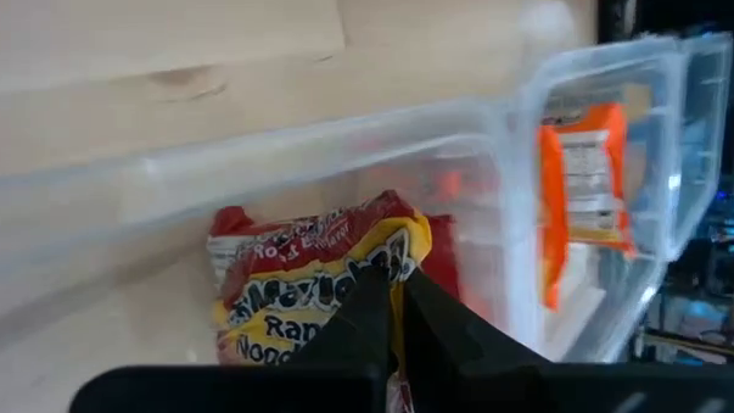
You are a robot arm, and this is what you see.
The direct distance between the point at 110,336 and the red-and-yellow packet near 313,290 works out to thirteen centimetres.
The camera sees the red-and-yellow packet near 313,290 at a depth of twelve centimetres.
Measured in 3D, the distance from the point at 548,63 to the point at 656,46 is nineteen centimetres.
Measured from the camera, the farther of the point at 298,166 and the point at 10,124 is the point at 298,166.
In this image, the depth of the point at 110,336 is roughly nineteen centimetres.
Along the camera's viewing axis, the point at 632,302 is thirty centimetres out.
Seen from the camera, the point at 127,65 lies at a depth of eighteen centimetres.
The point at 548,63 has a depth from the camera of sixteen centimetres.
